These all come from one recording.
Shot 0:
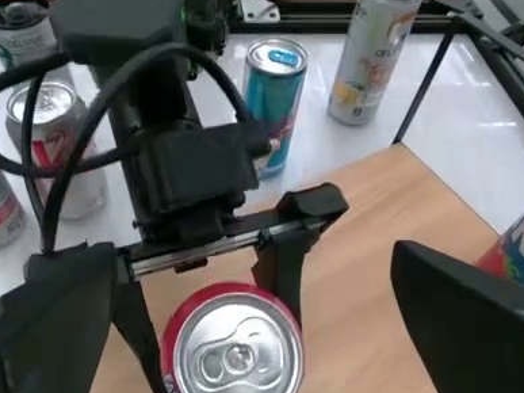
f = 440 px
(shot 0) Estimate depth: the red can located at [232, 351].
7.4 inches
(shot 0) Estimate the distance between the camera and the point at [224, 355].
7.3 inches
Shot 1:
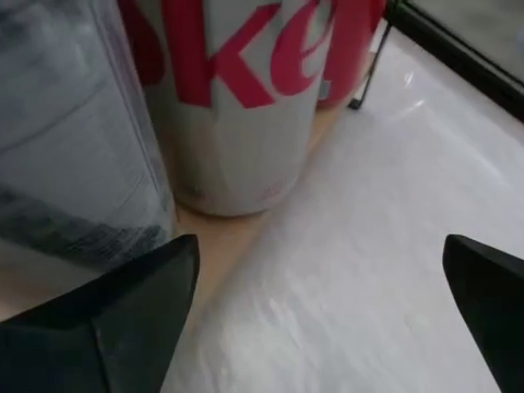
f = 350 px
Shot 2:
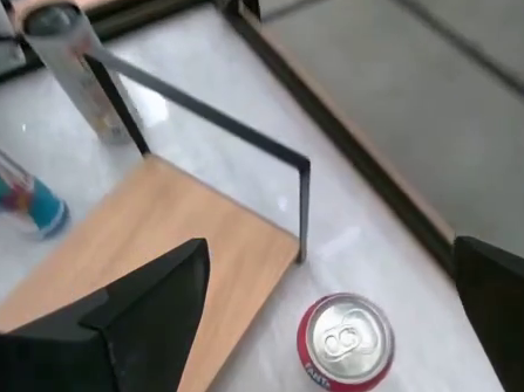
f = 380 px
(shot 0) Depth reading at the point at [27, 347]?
2.4 inches
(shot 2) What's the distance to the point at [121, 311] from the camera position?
2.7 inches
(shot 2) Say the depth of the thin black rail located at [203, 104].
10.7 inches
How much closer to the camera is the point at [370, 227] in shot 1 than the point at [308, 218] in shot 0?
2.1 inches
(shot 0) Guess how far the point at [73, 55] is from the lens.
7.8 inches
